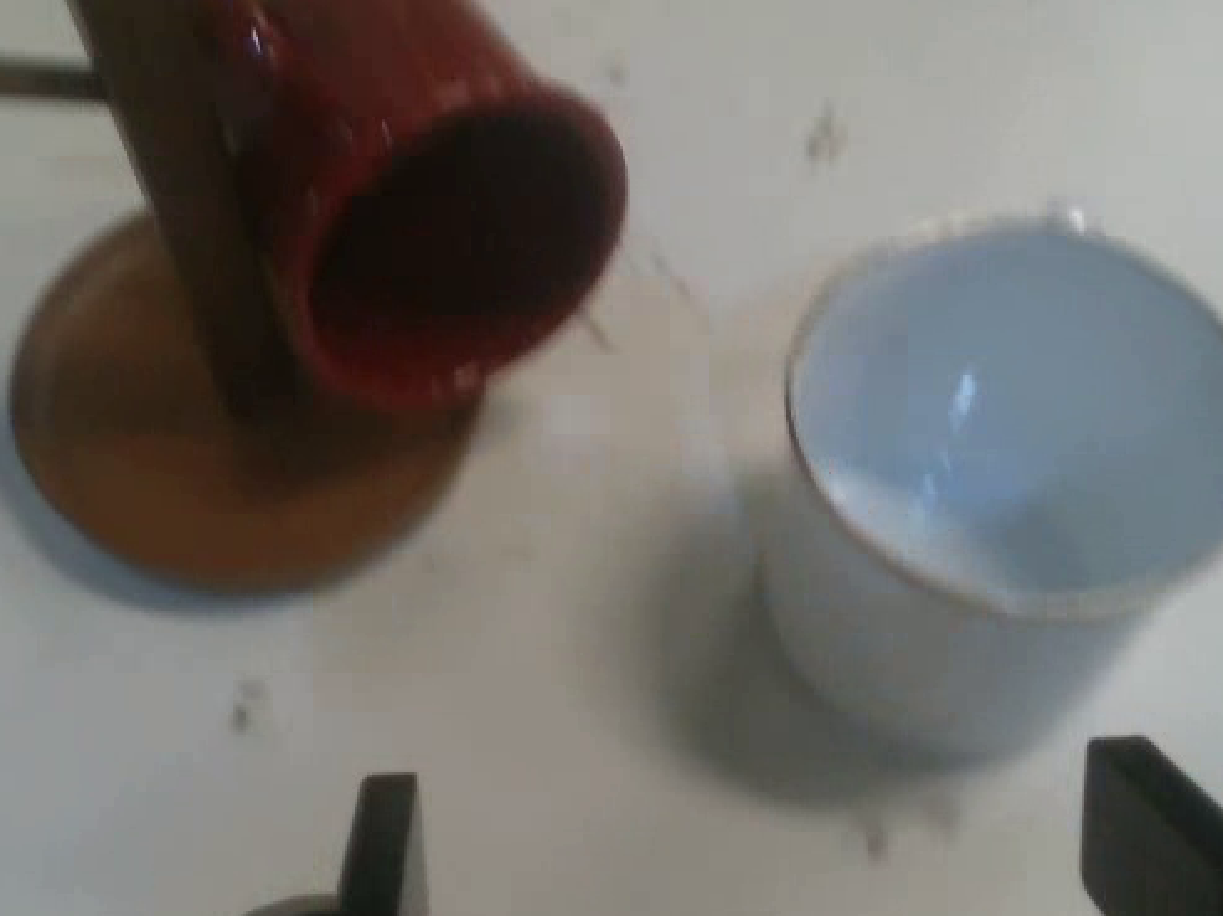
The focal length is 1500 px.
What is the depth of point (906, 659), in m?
0.363
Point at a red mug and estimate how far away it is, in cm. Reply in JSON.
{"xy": [422, 204], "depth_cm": 44.4}
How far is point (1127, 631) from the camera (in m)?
0.355
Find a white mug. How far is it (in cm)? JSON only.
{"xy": [1005, 492], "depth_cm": 40.9}
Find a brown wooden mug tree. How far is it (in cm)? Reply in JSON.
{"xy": [187, 440], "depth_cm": 45.4}
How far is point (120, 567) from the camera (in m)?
0.447
